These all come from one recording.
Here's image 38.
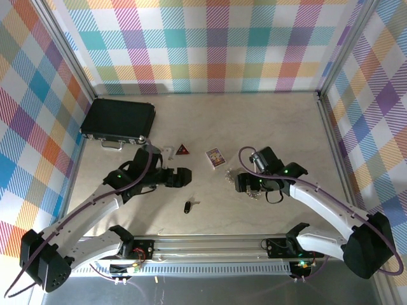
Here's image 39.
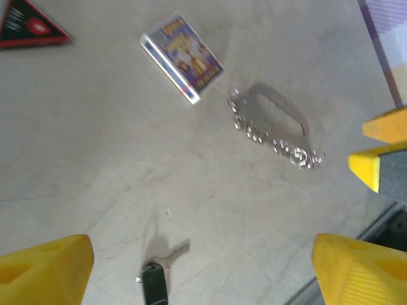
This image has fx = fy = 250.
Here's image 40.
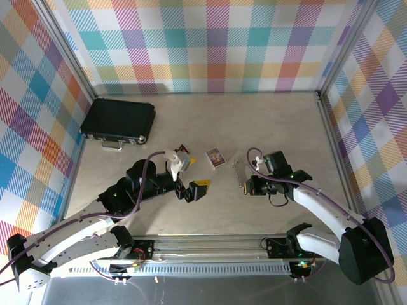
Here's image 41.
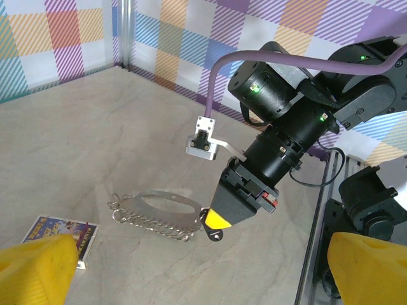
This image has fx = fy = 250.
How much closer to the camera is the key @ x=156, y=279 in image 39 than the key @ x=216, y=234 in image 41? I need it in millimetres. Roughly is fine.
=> 112
